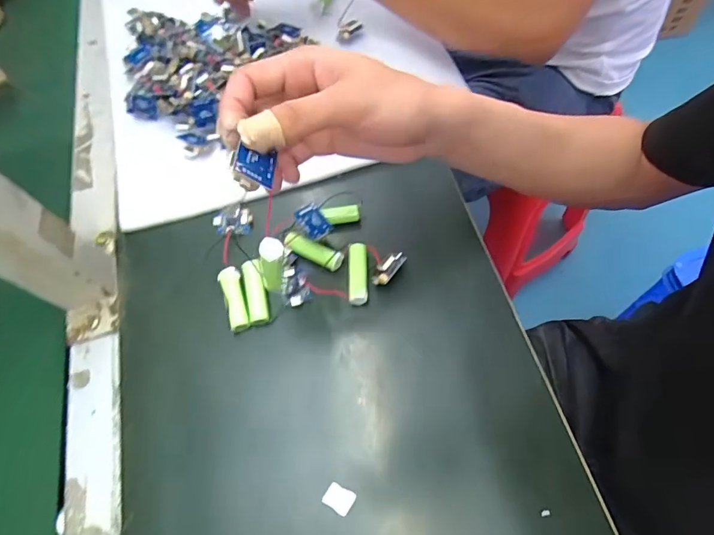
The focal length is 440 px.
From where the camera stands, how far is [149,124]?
1.494 ft

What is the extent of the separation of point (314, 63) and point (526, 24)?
259 millimetres

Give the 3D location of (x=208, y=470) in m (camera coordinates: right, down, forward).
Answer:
(-0.138, 0.190, 0.424)

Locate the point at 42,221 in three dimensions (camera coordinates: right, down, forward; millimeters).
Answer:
(-215, -32, 321)

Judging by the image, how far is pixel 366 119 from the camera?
0.236 m

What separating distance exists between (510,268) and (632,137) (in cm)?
68.8

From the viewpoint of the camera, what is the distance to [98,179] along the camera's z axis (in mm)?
443

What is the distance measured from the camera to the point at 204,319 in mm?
446

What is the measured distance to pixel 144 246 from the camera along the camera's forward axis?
408 mm

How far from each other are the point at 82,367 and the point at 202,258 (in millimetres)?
133

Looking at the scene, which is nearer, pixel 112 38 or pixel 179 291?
pixel 179 291

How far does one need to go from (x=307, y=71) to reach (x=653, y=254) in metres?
1.045

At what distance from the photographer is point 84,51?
53.4cm

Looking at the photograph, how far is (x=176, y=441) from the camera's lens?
16.30 inches

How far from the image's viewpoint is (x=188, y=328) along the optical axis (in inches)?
17.21

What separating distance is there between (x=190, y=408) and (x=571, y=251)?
982mm

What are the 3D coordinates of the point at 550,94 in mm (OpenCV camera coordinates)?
(266, -238, 589)

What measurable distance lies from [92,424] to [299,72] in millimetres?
284

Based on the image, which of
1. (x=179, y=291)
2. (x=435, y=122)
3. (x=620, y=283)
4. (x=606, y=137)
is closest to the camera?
(x=435, y=122)

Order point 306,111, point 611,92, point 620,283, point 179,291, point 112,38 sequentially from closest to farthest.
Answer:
point 306,111
point 179,291
point 112,38
point 611,92
point 620,283

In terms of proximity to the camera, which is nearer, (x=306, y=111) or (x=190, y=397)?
(x=306, y=111)

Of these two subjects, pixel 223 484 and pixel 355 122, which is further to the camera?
pixel 223 484

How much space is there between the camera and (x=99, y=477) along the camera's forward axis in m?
0.316
